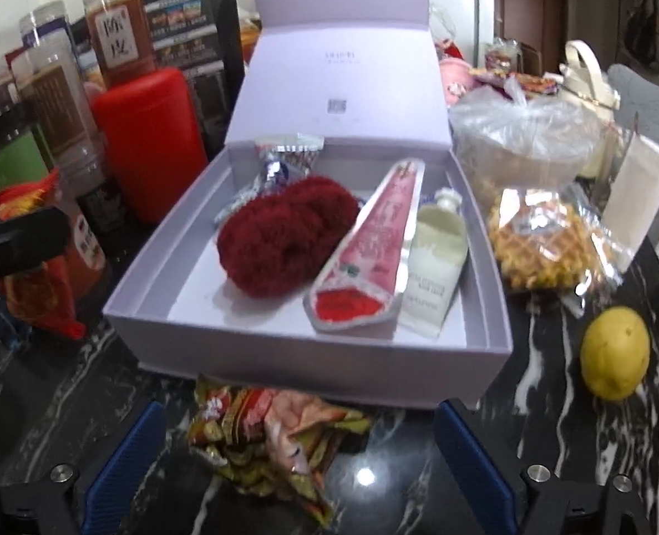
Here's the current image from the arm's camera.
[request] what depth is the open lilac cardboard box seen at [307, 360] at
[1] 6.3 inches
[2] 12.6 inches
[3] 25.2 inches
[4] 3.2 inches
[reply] 1
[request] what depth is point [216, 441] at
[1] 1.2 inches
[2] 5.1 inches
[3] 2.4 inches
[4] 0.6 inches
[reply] 2
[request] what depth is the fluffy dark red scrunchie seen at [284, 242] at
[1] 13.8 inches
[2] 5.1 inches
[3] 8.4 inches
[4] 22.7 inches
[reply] 3
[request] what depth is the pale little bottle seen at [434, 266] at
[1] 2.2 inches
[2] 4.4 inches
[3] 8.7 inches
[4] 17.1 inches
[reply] 3
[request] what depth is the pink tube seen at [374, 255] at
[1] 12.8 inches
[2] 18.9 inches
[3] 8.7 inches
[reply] 3
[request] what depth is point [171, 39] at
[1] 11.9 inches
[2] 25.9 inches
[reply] 1
